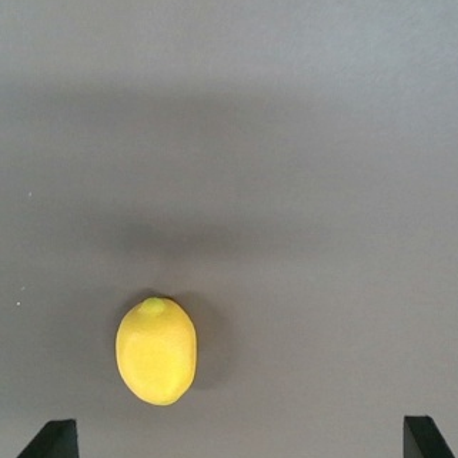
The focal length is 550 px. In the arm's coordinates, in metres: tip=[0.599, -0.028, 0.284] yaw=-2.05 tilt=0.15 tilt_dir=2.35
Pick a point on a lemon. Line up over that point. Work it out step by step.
Lemon: pixel (154, 338)
Where the gripper would land: (276, 208)
Error right in the picture ≈ -0.093 m
Error up in the picture ≈ -0.091 m
Picture right, in the arm's axes = (cos(yaw), sin(yaw)) = (cos(-2.05), sin(-2.05)) = (-0.461, -0.887)
Picture up, in the arm's axes = (-sin(yaw), cos(yaw)) = (0.887, -0.461)
Move = error right × picture right + error up × picture up = -0.093 × (-0.461, -0.887) + (-0.091) × (0.887, -0.461) = (-0.038, 0.124) m
New position = tip + move = (0.599, -0.028) + (-0.038, 0.124) = (0.561, 0.096) m
Length of the move = √((-0.038)² + 0.124²) = 0.130 m
Lined up before the move (within 0.02 m)? 0.130 ≥ 0.02, so no
